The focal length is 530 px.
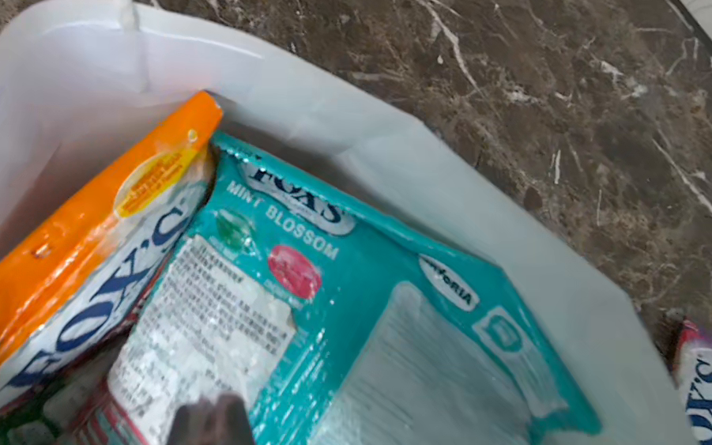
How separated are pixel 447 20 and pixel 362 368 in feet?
1.142

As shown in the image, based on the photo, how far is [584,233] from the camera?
0.476 m

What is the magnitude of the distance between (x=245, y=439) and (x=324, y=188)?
92 millimetres

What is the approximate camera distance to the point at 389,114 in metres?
0.134

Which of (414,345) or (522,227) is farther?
(414,345)

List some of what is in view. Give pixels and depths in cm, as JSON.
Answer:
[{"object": "orange packet", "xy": [43, 288], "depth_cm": 14.0}, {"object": "teal packet", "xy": [382, 314], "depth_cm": 17.8}, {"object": "green-edged packet", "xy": [92, 443], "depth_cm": 17.7}]

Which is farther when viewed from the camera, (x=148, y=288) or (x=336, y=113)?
(x=148, y=288)

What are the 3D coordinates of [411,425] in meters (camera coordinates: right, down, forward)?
(0.013, 0.055, 0.179)

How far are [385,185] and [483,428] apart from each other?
0.243 feet

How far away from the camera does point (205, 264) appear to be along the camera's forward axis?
17.3 centimetres

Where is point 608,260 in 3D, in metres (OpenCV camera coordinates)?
(0.181, 0.020, 0.481)

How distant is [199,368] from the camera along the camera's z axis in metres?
0.170

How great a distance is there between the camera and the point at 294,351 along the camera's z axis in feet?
0.568

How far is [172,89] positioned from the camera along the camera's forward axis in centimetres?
14.8

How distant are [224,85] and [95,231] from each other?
5.5cm

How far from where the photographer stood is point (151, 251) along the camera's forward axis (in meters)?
0.164

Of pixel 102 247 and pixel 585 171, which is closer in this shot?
pixel 102 247

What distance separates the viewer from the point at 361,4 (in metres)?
0.426
